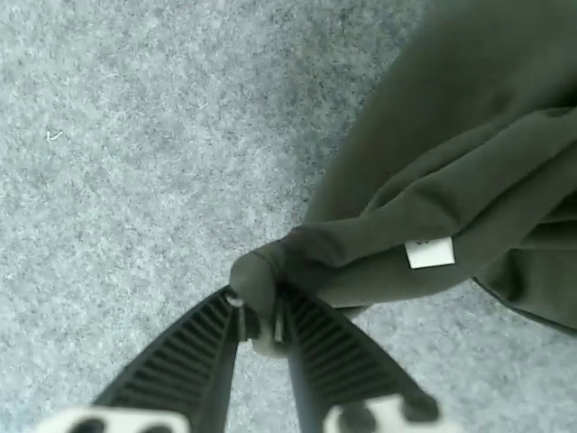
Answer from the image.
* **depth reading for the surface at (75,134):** 209 mm
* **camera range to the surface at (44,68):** 205 mm
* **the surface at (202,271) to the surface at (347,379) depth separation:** 120 mm
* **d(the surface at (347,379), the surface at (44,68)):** 210 mm
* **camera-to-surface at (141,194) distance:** 207 mm
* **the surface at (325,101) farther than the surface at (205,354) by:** 84 mm
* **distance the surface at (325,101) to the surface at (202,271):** 103 mm
